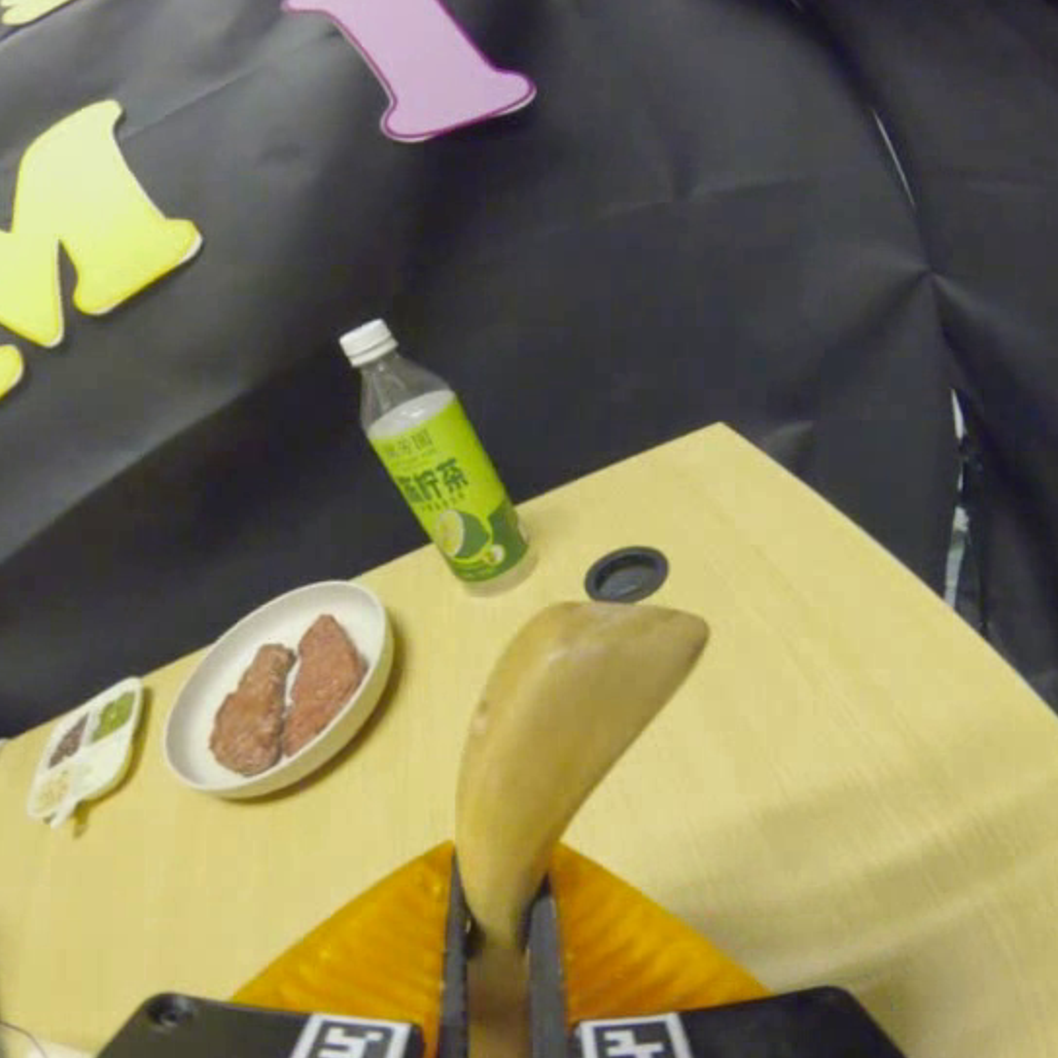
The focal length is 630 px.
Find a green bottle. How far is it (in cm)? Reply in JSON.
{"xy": [436, 461], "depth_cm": 37.3}
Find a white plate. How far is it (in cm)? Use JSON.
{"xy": [279, 689], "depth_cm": 43.8}
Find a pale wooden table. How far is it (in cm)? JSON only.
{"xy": [876, 806], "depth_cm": 20.7}
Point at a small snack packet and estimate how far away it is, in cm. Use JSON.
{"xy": [84, 749], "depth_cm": 49.2}
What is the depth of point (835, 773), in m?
0.228
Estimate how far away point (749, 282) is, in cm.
56.2
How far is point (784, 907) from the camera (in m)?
0.194
